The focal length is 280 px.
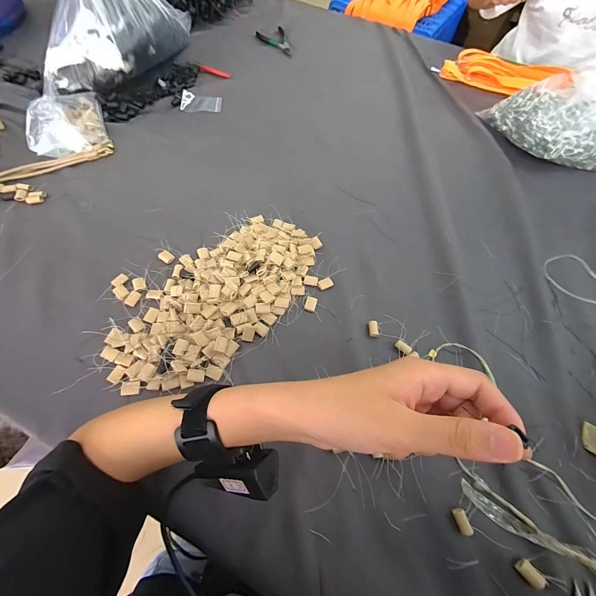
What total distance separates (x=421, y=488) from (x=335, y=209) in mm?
417

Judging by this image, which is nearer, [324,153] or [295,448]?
[295,448]

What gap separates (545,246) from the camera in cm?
47.1

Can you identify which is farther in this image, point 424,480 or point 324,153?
point 324,153

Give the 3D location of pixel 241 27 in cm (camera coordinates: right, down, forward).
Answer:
(-15.5, -74.3, 77.4)

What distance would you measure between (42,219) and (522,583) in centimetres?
76.0

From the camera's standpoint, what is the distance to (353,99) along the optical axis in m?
0.64

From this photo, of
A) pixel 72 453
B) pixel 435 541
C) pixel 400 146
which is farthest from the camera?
pixel 400 146

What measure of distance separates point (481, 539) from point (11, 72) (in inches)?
46.26

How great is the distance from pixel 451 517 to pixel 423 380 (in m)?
0.23

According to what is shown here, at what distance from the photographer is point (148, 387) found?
0.33 meters

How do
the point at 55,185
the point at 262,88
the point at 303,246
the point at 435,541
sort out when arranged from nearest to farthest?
the point at 435,541
the point at 303,246
the point at 55,185
the point at 262,88

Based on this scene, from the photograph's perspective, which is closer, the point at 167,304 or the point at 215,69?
the point at 167,304

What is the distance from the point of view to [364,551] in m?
0.28

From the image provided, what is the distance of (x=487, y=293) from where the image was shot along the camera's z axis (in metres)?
0.43

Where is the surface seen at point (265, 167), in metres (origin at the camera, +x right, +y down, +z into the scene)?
(-0.064, -0.262, 0.564)

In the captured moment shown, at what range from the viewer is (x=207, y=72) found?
2.206 ft

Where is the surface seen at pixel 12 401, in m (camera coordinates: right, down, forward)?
(-0.325, 0.118, 0.321)

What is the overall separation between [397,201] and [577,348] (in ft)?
1.12

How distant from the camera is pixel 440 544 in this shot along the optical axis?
0.928 ft

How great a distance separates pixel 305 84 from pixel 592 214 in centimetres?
64.2

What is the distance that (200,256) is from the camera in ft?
1.39

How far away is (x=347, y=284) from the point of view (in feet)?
1.37
